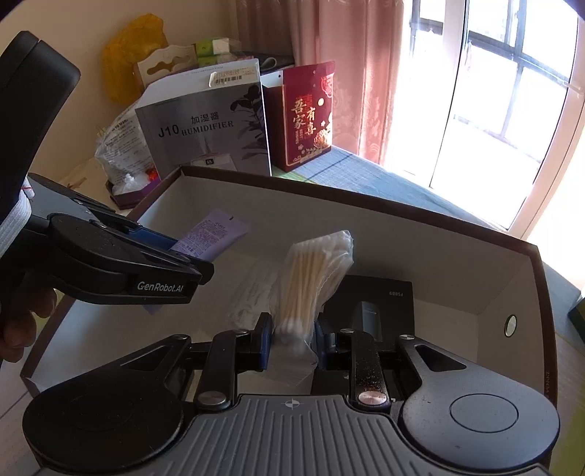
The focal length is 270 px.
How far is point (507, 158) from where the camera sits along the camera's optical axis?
3.266 ft

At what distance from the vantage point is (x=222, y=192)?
9.87 inches

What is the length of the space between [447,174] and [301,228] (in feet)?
4.675

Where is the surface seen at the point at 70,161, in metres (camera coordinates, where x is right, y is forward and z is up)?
(-1.254, 1.099, 0.519)

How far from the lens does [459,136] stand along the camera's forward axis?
1.114m

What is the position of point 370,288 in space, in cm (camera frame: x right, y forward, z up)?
(6.8, 23.1, -3.0)

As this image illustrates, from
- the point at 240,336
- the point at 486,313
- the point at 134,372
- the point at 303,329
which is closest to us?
the point at 134,372

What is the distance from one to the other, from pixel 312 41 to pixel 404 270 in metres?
1.328

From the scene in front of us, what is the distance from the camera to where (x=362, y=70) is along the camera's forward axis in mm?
1038

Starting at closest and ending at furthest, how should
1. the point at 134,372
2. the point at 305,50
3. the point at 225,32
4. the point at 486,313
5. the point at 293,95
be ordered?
1. the point at 134,372
2. the point at 486,313
3. the point at 293,95
4. the point at 305,50
5. the point at 225,32

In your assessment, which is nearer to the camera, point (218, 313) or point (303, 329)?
point (303, 329)

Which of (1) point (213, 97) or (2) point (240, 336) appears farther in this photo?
(1) point (213, 97)

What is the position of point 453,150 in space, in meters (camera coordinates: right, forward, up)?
(0.853, 1.187, 0.542)

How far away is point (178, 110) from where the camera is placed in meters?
0.232

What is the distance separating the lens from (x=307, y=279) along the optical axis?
0.446 feet

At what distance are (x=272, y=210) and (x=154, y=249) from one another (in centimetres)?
13.5

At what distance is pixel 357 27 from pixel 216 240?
1.269 meters

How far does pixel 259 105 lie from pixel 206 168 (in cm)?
8.3

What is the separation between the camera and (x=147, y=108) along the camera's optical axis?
222mm

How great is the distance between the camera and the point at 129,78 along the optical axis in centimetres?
94.3

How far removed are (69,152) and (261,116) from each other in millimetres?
1518

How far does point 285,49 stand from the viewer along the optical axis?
4.061 feet

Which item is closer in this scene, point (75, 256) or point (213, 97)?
point (75, 256)
